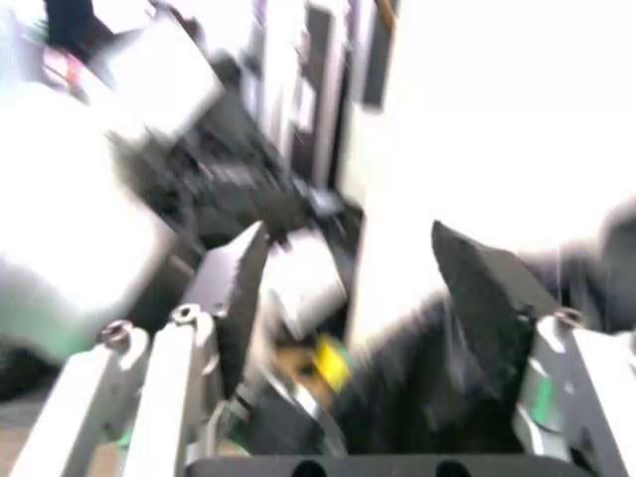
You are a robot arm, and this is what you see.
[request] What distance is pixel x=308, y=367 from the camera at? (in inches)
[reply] Pixel x=308, y=367 is at a depth of 25.2 inches.
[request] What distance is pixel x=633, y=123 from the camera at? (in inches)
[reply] Pixel x=633, y=123 is at a depth of 12.4 inches.
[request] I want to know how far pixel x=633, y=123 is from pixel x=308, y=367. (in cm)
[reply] Straight-line distance, pixel x=633, y=123 to pixel x=308, y=367: 53.6 centimetres.
